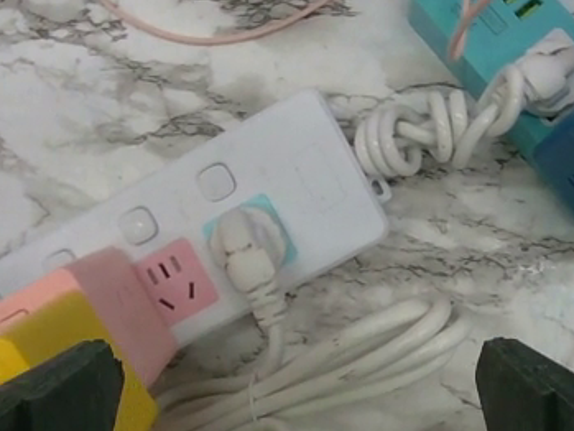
**Question:** An instruction says 'move ___ from the pink outlet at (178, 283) to reach the long white power strip at (288, 163)' in the camera's view. Which word would make it wrong, left or right?
[A] right [B] left
**Answer:** [B] left

**Question:** For a vector drawn from the pink outlet to the long white power strip at (288, 163) in image coordinates, does its horizontal component point right or left?
[A] left [B] right
**Answer:** [B] right

**Question:** If the screen darkens row by row starting at the top, which of the pink outlet or the long white power strip at (288, 163) goes dark first?
[A] the long white power strip [B] the pink outlet
**Answer:** [A] the long white power strip

**Question:** If the teal power strip at (525, 12) were reflected across the gripper in the camera view, which side of the gripper would it end up on, left or right?
[A] left [B] right
**Answer:** [A] left

